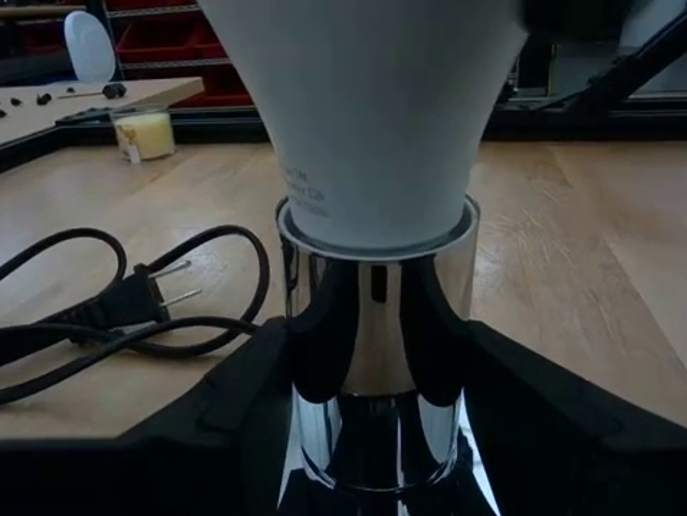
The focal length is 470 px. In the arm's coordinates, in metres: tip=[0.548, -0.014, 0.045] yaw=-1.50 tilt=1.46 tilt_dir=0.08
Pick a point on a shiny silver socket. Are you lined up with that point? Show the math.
Shiny silver socket: at (378, 436)
Going straight down, the gripper lands at: (379, 477)
Offset right in the image ~ -0.001 m
Offset up in the image ~ -0.018 m (measured in the arm's xy plane; from this camera angle, the point appears above the landing spot)
Image right, in the arm's axes = (cos(yaw), sin(yaw)) = (cos(-1.50), sin(-1.50)) = (0.071, -0.997)
Image up, in the arm's axes = (-sin(yaw), cos(yaw)) = (0.997, 0.071)
Move = offset right * image right + offset up * image up = -0.001 * (0.071, -0.997) + (-0.018) * (0.997, 0.071) = (-0.018, 0.000) m
Target = tip + move = (0.548, -0.014) + (-0.018, 0.000) = (0.530, -0.014) m
Distance to move = sqrt((-0.018)**2 + 0.000**2) = 0.018 m
Lined up (within 0.02 m)? 0.018 < 0.02, so yes
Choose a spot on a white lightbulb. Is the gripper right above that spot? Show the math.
White lightbulb: at (375, 72)
Going straight down, the gripper lands at: (379, 477)
Offset right in the image ~ -0.002 m
Offset up in the image ~ -0.025 m (measured in the arm's xy plane; from this camera angle, the point appears above the landing spot)
Image right, in the arm's axes = (cos(yaw), sin(yaw)) = (cos(-1.50), sin(-1.50)) = (0.071, -0.997)
Image up, in the arm's axes = (-sin(yaw), cos(yaw)) = (0.997, 0.071)
Move = offset right * image right + offset up * image up = -0.002 * (0.071, -0.997) + (-0.025) * (0.997, 0.071) = (-0.025, 0.000) m
Target = tip + move = (0.548, -0.014) + (-0.025, 0.000) = (0.523, -0.014) m
Distance to move = sqrt((-0.025)**2 + 0.000**2) = 0.025 m
Lined up (within 0.02 m)? 0.025 >= 0.02, so no
